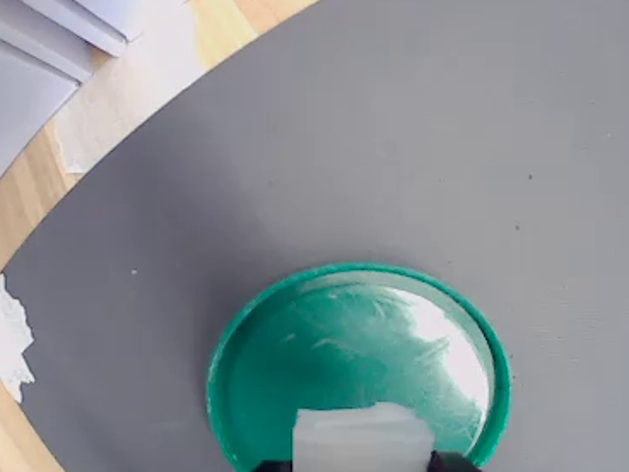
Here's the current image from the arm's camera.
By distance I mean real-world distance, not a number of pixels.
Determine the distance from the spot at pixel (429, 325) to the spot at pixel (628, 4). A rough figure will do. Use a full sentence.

The distance from the spot at pixel (429, 325) to the spot at pixel (628, 4) is 14 cm.

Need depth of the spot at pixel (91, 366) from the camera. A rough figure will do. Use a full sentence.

The camera depth at the spot at pixel (91, 366) is 14 cm.

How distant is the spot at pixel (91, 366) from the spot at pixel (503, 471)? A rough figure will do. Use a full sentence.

The segment joining the spot at pixel (503, 471) and the spot at pixel (91, 366) has a length of 14 cm.

